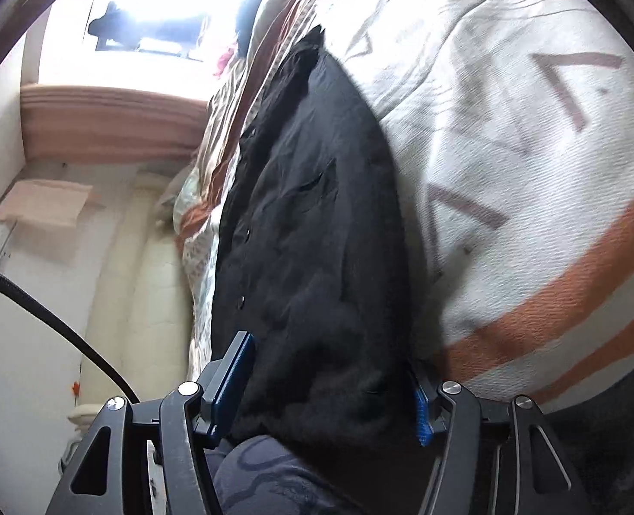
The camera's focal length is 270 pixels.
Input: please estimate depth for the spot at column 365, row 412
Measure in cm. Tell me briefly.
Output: 9.5 cm or so.
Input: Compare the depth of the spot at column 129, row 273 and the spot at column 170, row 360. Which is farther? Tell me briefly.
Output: The spot at column 129, row 273.
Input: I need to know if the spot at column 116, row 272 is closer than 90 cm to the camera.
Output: nope
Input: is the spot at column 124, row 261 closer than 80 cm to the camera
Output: nope
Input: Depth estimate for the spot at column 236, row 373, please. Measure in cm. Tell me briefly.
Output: Depth: 8.6 cm.
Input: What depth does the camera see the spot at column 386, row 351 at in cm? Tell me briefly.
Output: Estimated at 9.5 cm.
